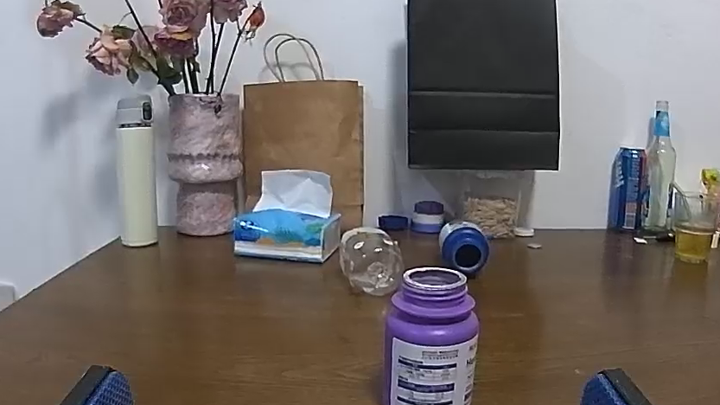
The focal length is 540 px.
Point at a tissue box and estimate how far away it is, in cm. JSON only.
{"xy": [285, 234], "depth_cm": 72.0}
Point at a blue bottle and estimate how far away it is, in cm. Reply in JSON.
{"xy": [464, 247], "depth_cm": 66.6}
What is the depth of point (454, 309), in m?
0.33
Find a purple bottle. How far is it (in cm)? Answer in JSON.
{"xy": [431, 350], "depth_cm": 32.0}
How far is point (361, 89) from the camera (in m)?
0.92
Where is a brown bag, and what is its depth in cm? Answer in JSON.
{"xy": [303, 150], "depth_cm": 88.9}
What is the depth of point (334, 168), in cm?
89.0
